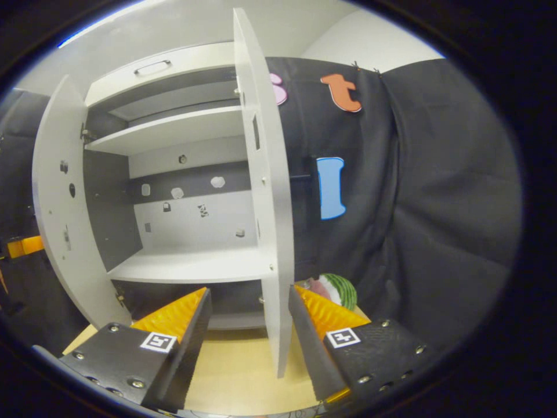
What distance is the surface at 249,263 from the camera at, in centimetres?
About 53.9 cm from the camera.
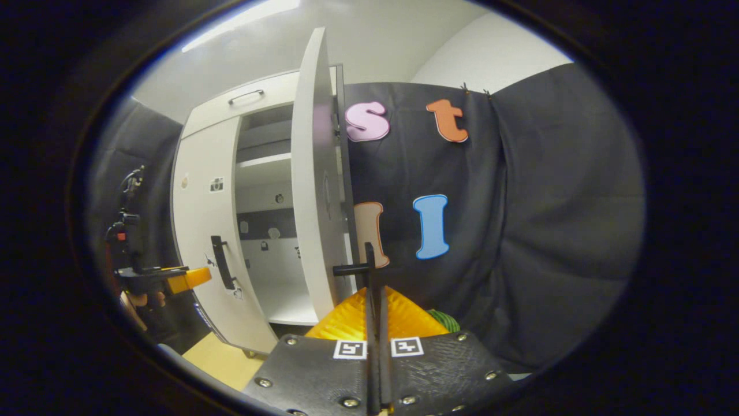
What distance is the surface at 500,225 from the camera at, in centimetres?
About 71.8 cm from the camera.
